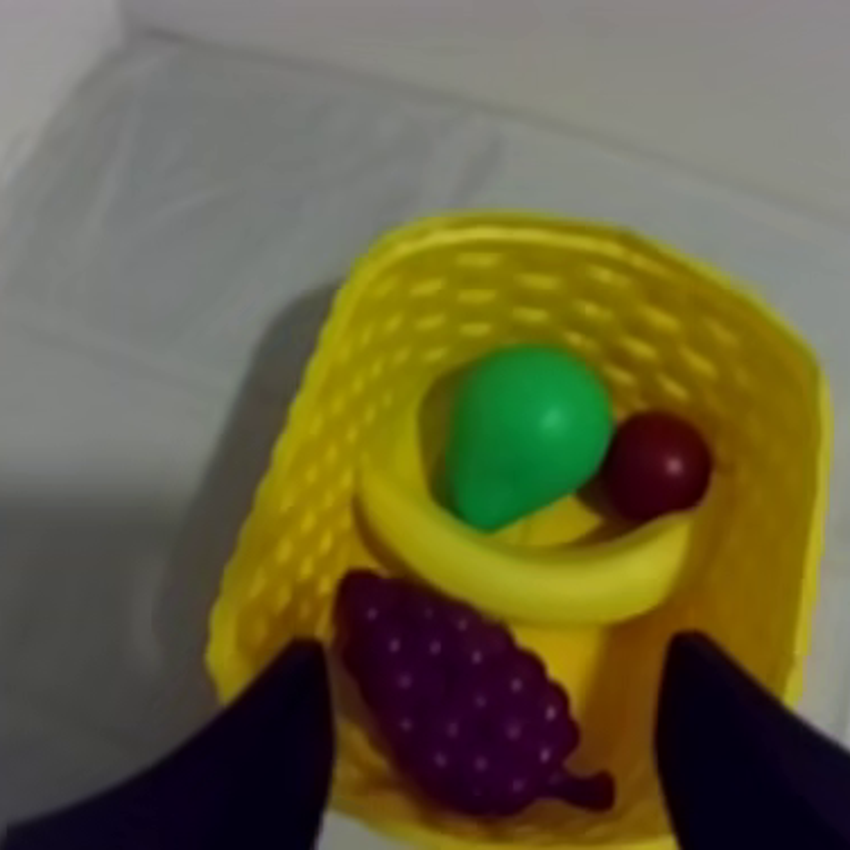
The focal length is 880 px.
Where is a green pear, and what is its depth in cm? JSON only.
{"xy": [521, 430], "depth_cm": 36.6}
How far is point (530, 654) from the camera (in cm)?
32.2
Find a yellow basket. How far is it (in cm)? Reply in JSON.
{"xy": [288, 509], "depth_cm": 29.8}
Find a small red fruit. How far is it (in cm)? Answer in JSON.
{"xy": [656, 464], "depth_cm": 38.0}
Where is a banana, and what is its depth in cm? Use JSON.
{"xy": [525, 570], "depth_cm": 36.5}
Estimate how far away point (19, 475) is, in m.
0.389
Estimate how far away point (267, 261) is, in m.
0.453
